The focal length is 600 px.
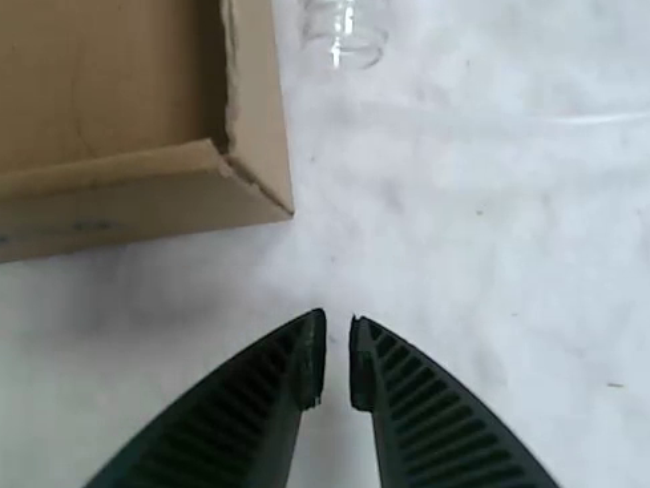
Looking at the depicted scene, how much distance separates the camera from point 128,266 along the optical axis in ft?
0.588

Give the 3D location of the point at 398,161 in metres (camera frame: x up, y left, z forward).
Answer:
(0.023, -0.021, 0.170)

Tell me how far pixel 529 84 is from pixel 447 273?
5.6 centimetres

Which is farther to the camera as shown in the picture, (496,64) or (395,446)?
(496,64)

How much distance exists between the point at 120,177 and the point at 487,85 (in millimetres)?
105

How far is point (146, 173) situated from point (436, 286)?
9.0 centimetres

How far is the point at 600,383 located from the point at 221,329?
103 mm

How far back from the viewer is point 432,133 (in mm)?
169

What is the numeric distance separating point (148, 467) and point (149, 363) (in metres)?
0.089

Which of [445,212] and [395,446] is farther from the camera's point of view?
[445,212]

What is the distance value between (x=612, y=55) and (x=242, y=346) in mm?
128

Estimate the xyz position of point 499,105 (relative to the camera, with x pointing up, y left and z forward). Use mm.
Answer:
(38, -48, 165)

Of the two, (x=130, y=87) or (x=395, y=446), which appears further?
(x=130, y=87)

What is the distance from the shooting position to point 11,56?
0.579ft

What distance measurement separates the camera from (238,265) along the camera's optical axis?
0.175 metres

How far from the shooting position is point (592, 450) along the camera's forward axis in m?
0.149

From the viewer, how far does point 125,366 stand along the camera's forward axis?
0.177m

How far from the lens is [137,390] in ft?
0.573

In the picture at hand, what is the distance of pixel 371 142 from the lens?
171 millimetres

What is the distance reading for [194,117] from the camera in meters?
0.167

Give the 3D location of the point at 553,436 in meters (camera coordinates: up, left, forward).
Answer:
(-0.050, -0.059, 0.153)
